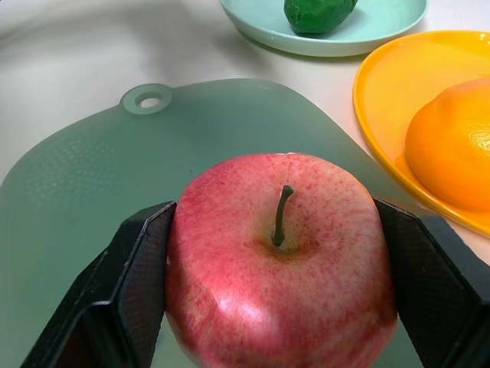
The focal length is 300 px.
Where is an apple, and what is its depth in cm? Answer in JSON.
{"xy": [278, 283], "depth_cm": 7.0}
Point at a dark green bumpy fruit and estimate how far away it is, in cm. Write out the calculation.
Pixel: (308, 15)
Endpoints: (287, 16), (347, 16)
Apparent size = 347 − 287 = 60 px
Actual size ≈ 5.2 cm
Distance = focal length × actual size ÷ apparent size = 300 × 5.2 ÷ 60 = 26.0 cm
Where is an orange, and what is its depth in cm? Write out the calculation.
Pixel: (448, 134)
Endpoints: (447, 89), (447, 202)
Apparent size = 202 − 89 = 113 px
Actual size ≈ 5.9 cm
Distance = focal length × actual size ÷ apparent size = 300 × 5.9 ÷ 113 = 15.7 cm
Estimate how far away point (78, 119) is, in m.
0.20
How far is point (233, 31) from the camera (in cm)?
26.7
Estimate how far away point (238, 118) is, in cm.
19.8
